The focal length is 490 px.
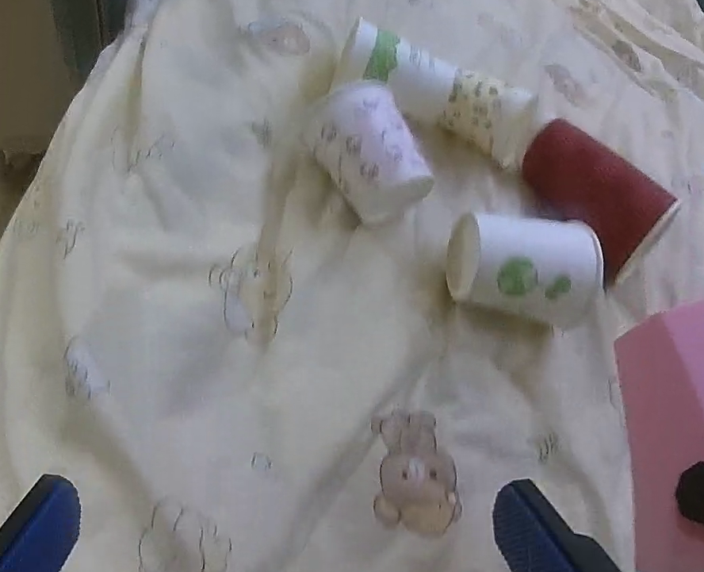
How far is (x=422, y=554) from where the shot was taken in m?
0.216

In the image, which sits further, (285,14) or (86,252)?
(285,14)

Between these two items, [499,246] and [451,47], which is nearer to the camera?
[499,246]

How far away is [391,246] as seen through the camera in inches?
12.32

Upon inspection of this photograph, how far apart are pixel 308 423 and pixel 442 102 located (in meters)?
0.258

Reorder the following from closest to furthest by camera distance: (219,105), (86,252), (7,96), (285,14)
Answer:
(86,252) < (219,105) < (285,14) < (7,96)

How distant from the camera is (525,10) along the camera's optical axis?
580 millimetres

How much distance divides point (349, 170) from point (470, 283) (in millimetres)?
96

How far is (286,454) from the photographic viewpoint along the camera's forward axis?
0.229m

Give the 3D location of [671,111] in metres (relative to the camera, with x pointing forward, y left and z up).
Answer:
(0.527, -0.437, 0.245)

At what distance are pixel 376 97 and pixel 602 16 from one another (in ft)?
2.277

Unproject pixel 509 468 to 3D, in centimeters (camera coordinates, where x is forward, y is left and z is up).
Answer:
(25.8, -9.4, -10.2)

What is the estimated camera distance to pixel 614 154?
0.334 metres

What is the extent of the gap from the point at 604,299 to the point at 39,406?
1.236 ft

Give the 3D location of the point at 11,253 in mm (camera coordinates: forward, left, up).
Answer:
(241, 201, 25)

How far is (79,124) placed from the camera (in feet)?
0.816

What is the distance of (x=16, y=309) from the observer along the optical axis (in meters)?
0.217

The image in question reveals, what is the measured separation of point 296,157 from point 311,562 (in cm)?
25.0

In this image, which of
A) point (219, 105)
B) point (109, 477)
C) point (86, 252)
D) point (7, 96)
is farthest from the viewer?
point (7, 96)

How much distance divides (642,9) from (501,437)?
1.002 m

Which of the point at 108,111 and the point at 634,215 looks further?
the point at 634,215

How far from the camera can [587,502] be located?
0.254 m

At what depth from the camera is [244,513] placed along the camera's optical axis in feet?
0.674
